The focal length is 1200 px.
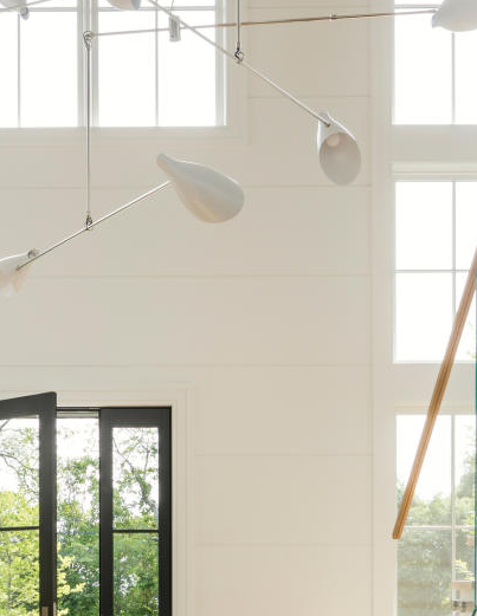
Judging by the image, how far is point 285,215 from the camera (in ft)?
23.1

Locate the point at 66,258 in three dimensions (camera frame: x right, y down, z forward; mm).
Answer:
(-981, -282, 6867)

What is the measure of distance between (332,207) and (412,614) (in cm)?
257

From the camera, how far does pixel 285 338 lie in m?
6.93

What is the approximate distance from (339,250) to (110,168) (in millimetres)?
1395

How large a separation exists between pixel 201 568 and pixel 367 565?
37.0 inches

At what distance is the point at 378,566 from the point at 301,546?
1.47 feet

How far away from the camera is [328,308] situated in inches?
275

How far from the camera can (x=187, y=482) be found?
22.1 feet

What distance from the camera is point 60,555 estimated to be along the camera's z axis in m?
12.1

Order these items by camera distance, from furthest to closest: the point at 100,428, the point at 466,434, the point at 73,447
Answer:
1. the point at 73,447
2. the point at 100,428
3. the point at 466,434

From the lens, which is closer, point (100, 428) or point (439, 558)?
point (439, 558)

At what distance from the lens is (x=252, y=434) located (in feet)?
22.4

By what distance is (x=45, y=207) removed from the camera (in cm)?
695

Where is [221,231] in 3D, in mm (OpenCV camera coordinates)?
(-100, -432, 6974)

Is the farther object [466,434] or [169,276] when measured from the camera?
[169,276]

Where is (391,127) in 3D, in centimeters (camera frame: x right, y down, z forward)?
(86, -102, 716)

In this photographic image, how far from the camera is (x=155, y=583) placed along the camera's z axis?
676 cm

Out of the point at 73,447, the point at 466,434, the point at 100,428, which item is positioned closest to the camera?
the point at 466,434

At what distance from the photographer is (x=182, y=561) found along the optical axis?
6650 mm

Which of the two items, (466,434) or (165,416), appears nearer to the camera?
(466,434)

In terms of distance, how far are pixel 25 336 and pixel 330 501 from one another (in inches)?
78.0

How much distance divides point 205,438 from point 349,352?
37.8 inches
